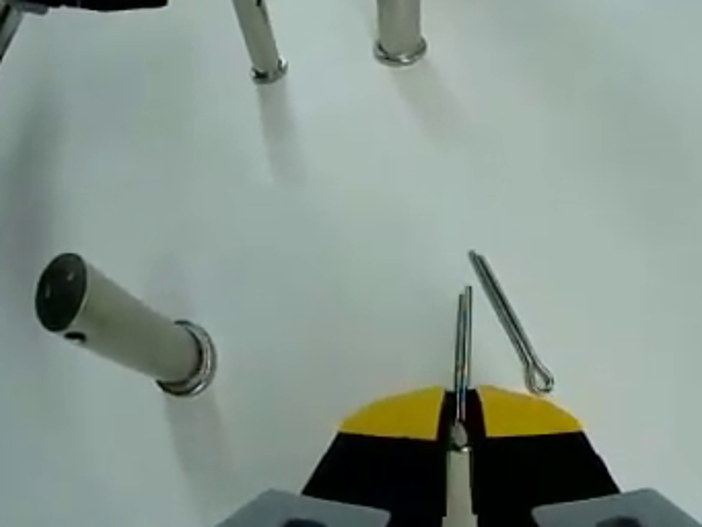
<question>Find the distance between the point at x=499, y=320 and the camera. Measure in cm. No need to be exact.</question>
<answer>14 cm</answer>
<question>Tell me how far into the scene the cotter pin at x=462, y=342 sits, measured from the camera. Measure in cm. No need to be exact.</question>
<answer>13 cm</answer>
<question>quick check: the point at x=141, y=472 or the point at x=141, y=143 closer to cam?</question>
<answer>the point at x=141, y=472</answer>
